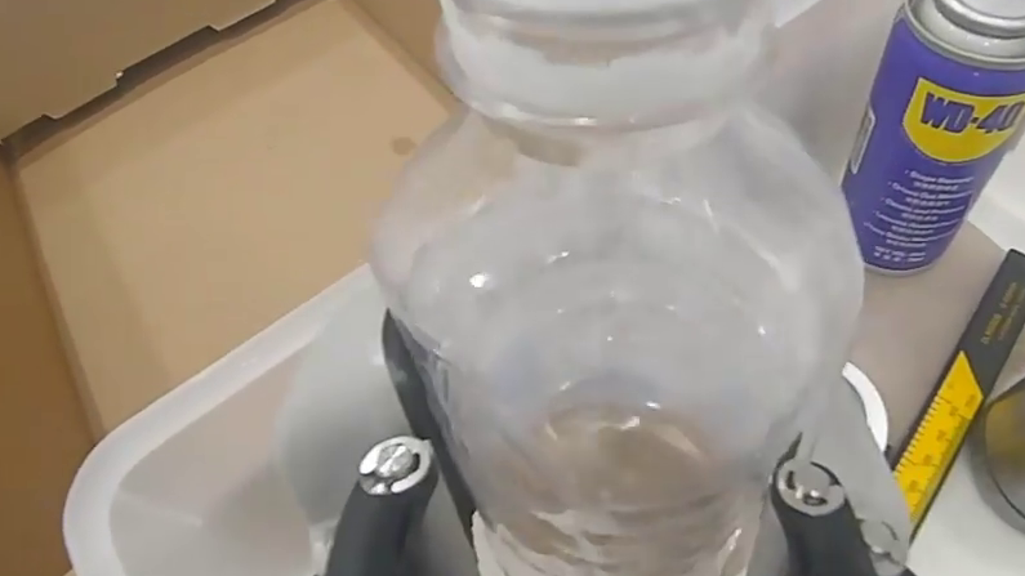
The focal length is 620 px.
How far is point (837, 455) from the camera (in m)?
0.098
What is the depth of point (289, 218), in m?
0.270
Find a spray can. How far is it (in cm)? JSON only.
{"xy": [976, 40], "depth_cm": 15.0}
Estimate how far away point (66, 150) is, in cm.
30.6
